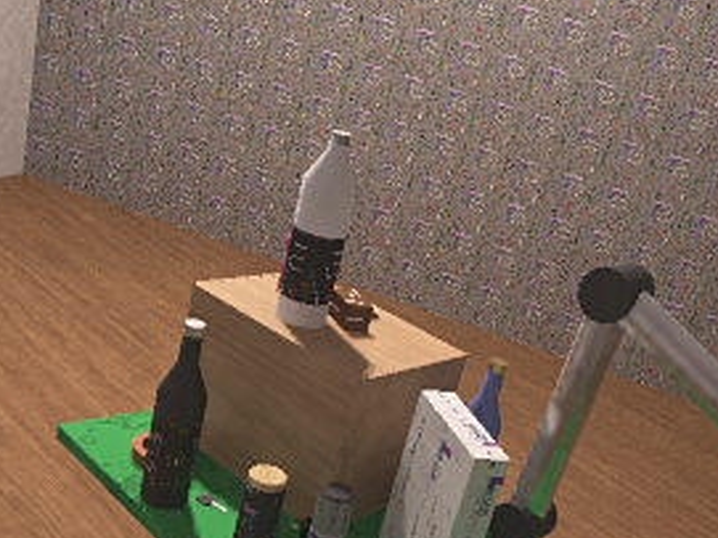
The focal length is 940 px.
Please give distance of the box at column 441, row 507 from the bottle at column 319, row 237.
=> 1.5 ft
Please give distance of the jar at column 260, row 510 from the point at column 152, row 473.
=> 0.6 ft
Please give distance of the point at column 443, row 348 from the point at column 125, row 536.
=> 4.3 ft
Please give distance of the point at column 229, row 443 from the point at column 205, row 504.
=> 0.5 ft
